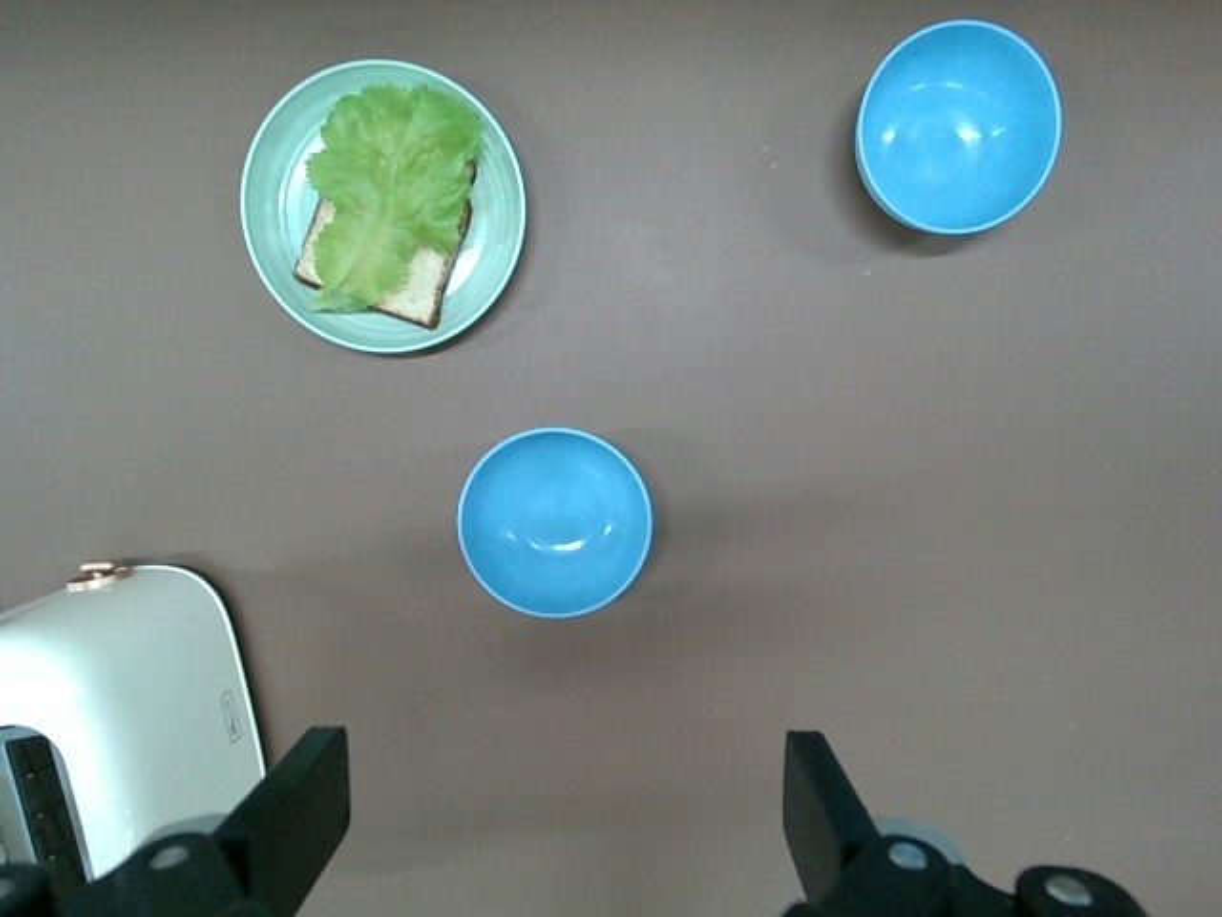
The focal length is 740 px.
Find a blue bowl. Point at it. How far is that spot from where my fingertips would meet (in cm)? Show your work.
Where the fingertips would meet: at (570, 746), depth ≈ 16.4 cm
Blue bowl: at (961, 106), depth ≈ 51.9 cm
Ahead = object depth − fingertip depth = 51.9 − 16.4 = 35.5 cm
Right of the fingertips ≈ 25.4 cm
Down from the fingertips ≈ -31.8 cm
Straight-line distance = √(ahead² + right² + down²) = √(35.5² + 25.4² + (-31.8)²) = 54.0 cm
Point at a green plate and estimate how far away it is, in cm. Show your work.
Location: (277, 195)
Opposite edges: (278, 103), (486, 311)
Apparent span = √((486 − 278)² + (311 − 103)²) = 294 px
Physical span ≈ 20.2 cm
Depth = focal length × physical span ÷ apparent span = 740 × 20.2 ÷ 294 = 50.8 cm
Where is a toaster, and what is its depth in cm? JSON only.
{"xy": [128, 734], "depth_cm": 43.8}
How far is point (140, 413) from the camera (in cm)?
55.7
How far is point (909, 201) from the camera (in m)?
0.53
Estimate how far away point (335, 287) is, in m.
0.52
